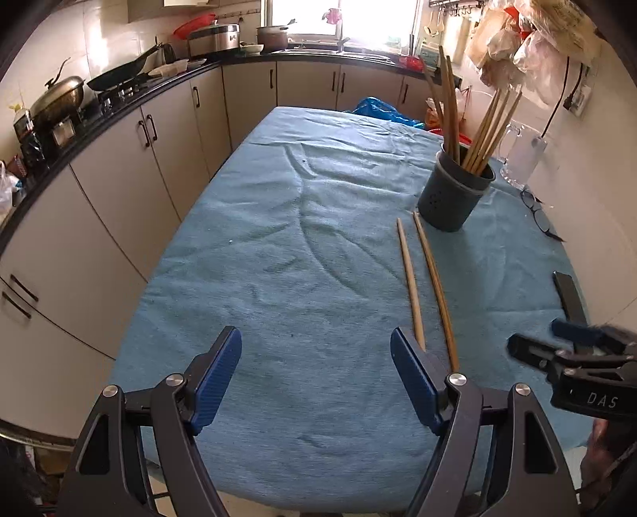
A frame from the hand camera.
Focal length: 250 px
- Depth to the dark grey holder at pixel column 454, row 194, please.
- 0.256 m
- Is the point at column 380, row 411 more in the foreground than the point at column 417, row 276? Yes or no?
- yes
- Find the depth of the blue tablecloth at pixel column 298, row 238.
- 0.275 m
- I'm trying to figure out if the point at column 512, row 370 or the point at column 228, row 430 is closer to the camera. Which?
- the point at column 228, row 430
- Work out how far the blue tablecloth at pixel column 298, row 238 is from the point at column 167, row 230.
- 1.070 m
